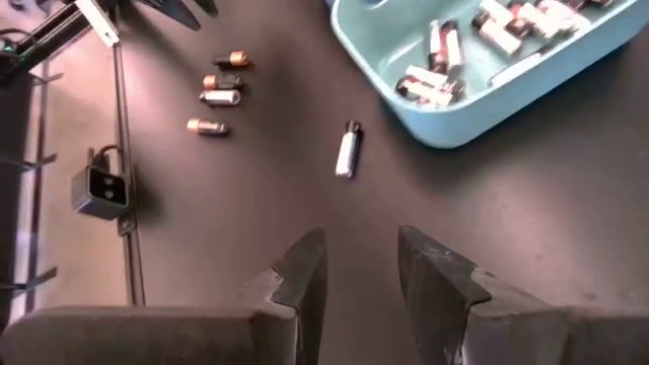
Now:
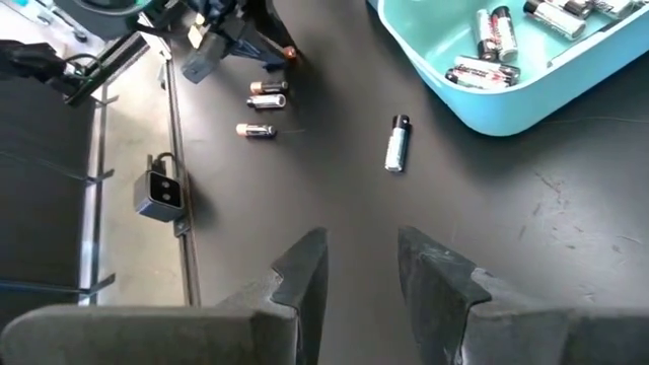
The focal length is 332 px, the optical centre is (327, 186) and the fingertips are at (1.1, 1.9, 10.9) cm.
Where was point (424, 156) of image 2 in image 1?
[375, 164]
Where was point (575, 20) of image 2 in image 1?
[515, 40]
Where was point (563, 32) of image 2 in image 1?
[504, 52]
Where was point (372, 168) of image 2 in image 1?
[323, 171]
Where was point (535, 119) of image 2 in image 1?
[479, 133]
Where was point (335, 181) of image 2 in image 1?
[286, 183]
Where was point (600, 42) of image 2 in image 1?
[536, 65]
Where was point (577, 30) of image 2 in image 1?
[516, 50]
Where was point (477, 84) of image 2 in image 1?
[425, 95]
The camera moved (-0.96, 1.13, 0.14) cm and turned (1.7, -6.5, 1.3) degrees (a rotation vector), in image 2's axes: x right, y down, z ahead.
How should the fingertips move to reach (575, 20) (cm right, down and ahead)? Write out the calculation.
Same point in image 1: (515, 40)
Lens distortion: small
Without the rotation = (515, 40) rotated by (-1.7, 6.5, -1.3) degrees = (562, 36)
Shift in y = 36 - 20 = 16 px
Pixels from centre = 36 - 186 = -150 px
Depth = (focal length · move down - pixels from centre · move ahead) / shift = (332 · 1.13 - (-150) · 0.14) / 16 = (375.16 - (-21)) / 16 = 396.16 / 16 = 24.8 cm
Right of the camera ≈ 18.8 cm
Down from the camera ≈ -12.6 cm
Offset = (right, down, depth) - fingertips = (18.8, -12.6, 24.8) - (1.1, 1.9, 10.9) = (17.7, -14.5, 13.9) cm
Between the fingers? no
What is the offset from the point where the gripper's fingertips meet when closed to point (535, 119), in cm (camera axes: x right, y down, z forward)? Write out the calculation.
Same point in image 1: (479, 133)
Lens distortion: small
Without the rotation = (479, 133) rotated by (-1.7, 6.5, -1.3) degrees = (525, 136)
Shift in y = 136 - 119 = 17 px
Pixels from centre = 136 - 186 = -50 px
Depth = (focal length · move down - pixels from centre · move ahead) / shift = (332 · 1.13 - (-50) · 0.14) / 17 = (375.16 - (-7)) / 17 = 382.16 / 17 = 22.5 cm
Right of the camera ≈ 14.3 cm
Down from the camera ≈ -4.6 cm
Offset = (right, down, depth) - fingertips = (14.3, -4.6, 22.5) - (1.1, 1.9, 10.9) = (13.2, -6.5, 11.6) cm
Between the fingers? no
